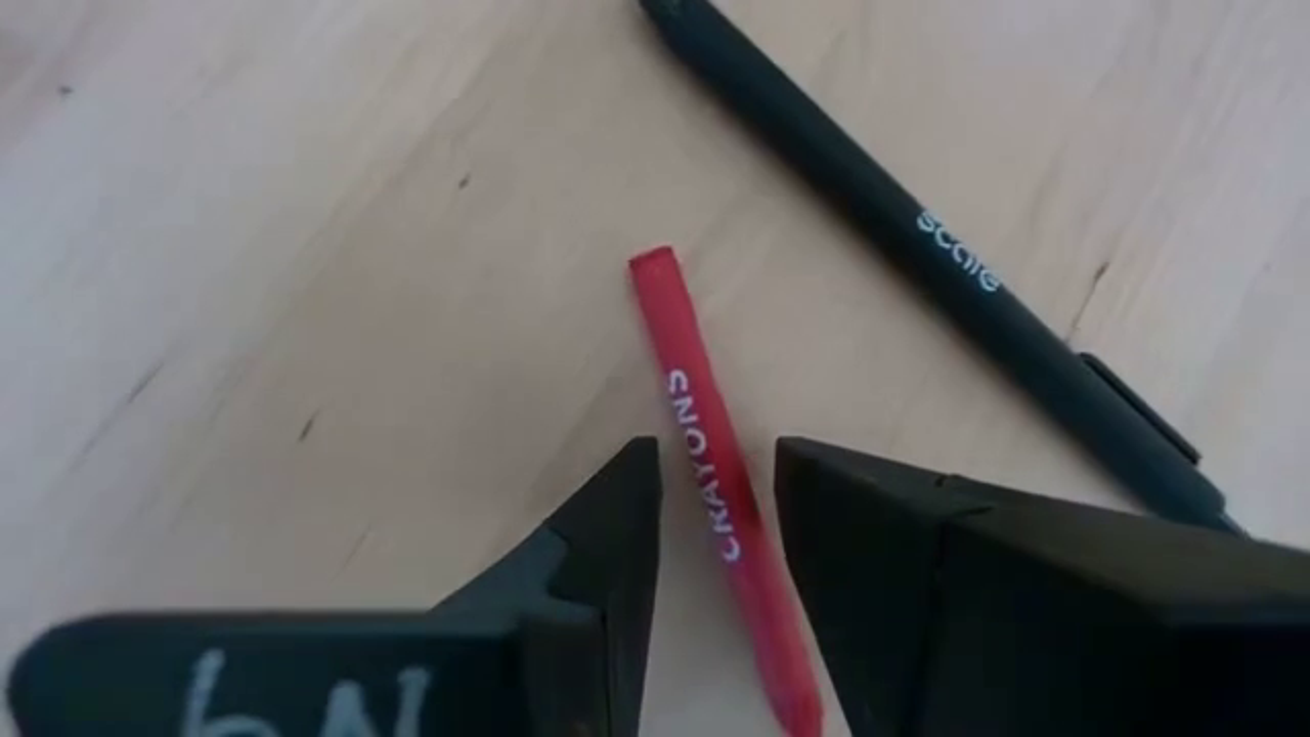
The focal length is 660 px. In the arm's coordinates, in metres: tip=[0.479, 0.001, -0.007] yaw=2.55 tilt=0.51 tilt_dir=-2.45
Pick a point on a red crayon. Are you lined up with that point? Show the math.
Red crayon: pixel (713, 475)
Going straight down, the gripper lands at: (716, 476)
Offset right in the picture ≈ -0.001 m
Offset up in the picture ≈ 0.000 m
Picture right, in the arm's axes = (cos(yaw), sin(yaw)) = (cos(2.55), sin(2.55)) = (-0.830, 0.558)
Picture up, in the arm's axes = (-sin(yaw), cos(yaw)) = (-0.558, -0.830)
Move = offset right × picture right + offset up × picture up = -0.001 × (-0.830, 0.558) + 0.000 × (-0.558, -0.830) = (0.001, -0.001) m
Goal = tip + move = (0.479, 0.001) + (0.001, -0.001) = (0.480, 0.000) m
Distance to move = √(0.001² + (-0.001)²) = 0.001 m
Lined up (within 0.02 m)? 0.001 < 0.02, so yes
